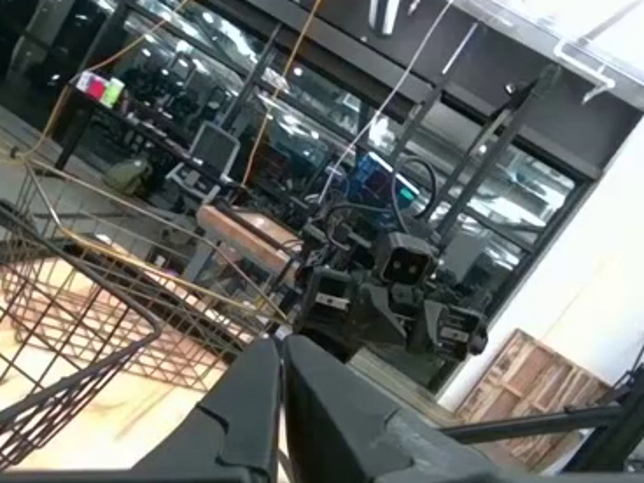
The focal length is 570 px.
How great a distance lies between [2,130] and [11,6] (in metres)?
1.140

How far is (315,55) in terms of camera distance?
16.790 feet

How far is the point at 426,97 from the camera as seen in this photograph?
521.7 cm

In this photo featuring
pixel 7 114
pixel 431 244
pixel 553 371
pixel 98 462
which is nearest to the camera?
pixel 98 462

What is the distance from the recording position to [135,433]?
1.551 feet

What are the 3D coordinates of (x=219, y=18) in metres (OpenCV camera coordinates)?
(-0.918, -1.969, 4.991)

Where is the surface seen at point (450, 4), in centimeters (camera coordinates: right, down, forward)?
(105.8, -201.2, 511.2)

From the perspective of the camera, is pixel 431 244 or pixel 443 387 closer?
pixel 431 244

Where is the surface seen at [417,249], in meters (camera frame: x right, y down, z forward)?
(0.099, 0.009, 0.635)

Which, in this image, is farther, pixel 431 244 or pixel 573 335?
pixel 573 335

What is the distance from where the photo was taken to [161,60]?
4.937 meters

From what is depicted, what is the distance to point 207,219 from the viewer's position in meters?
2.057

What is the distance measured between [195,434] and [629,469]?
0.878 m

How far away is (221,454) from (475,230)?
18.060 feet

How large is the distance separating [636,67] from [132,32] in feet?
13.515

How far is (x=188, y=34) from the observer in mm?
4963

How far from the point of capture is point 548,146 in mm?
5314

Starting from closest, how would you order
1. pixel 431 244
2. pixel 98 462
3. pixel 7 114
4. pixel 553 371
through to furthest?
1. pixel 98 462
2. pixel 431 244
3. pixel 7 114
4. pixel 553 371

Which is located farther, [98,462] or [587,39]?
[587,39]

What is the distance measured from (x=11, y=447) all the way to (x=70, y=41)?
5.304 m

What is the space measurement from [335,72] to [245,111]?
856 mm

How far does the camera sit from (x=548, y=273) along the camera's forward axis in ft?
17.168

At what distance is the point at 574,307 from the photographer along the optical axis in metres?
5.169
